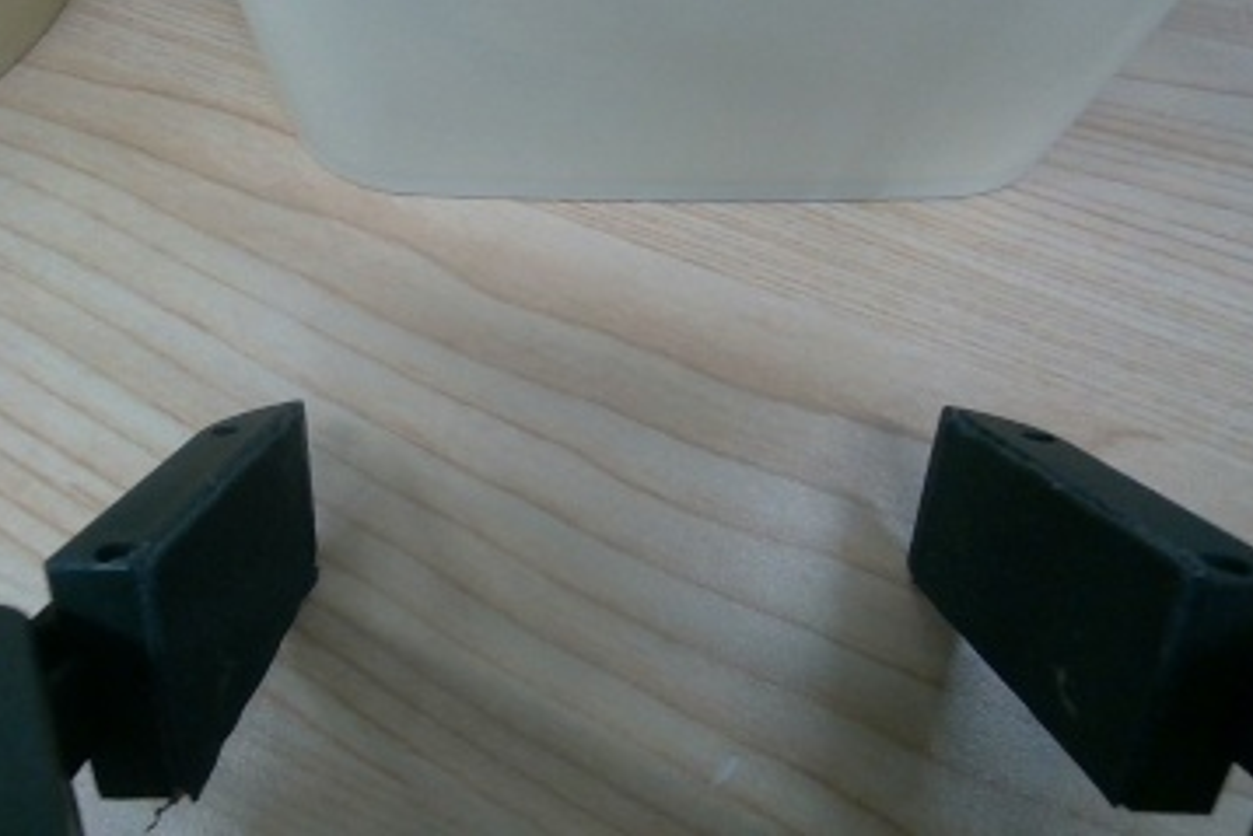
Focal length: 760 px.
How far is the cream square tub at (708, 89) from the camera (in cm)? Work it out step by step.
Physical span ≈ 12.3 cm
Edges: (288, 99), (1090, 99)
Apparent span = 1090 − 288 = 802 px
Depth = focal length × physical span ÷ apparent span = 760 × 12.3 ÷ 802 = 11.7 cm
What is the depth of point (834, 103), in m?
0.113
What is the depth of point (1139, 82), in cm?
14.6
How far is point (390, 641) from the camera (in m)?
0.098
